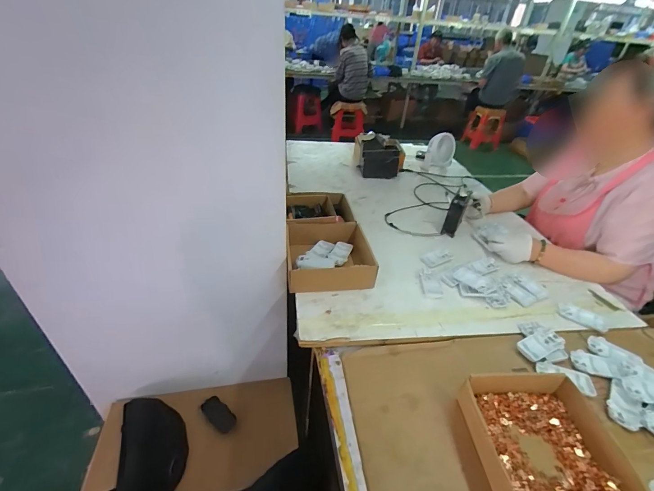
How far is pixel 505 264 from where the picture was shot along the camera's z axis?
0.88 metres

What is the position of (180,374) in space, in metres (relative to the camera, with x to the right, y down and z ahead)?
(-0.408, 0.360, 0.899)

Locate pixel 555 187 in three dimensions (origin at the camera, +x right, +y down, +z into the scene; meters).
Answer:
(0.725, -0.184, 1.020)

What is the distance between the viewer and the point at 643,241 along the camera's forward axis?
789mm

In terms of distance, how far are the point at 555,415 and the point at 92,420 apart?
4.540ft

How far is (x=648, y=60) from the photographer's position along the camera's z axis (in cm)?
76.7

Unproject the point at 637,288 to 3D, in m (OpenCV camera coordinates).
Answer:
(0.860, 0.117, 0.891)

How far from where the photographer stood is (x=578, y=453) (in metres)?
0.49

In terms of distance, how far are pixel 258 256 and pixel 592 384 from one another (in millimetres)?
717

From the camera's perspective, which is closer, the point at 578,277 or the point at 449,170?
the point at 578,277

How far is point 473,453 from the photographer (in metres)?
0.50

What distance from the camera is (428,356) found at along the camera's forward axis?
0.64 m

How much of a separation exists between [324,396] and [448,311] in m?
0.34

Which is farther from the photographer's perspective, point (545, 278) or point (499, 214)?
point (499, 214)

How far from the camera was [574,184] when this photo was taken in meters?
0.97

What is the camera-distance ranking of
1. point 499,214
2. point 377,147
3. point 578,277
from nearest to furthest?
point 578,277 < point 499,214 < point 377,147

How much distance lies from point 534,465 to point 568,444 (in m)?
0.07

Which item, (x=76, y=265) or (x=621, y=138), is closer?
(x=76, y=265)

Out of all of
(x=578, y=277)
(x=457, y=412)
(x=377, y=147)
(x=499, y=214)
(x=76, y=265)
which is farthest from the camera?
(x=377, y=147)

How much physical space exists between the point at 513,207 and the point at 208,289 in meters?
1.04

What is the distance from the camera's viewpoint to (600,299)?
793 millimetres

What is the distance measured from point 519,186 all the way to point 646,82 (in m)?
0.40

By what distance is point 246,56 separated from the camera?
345mm
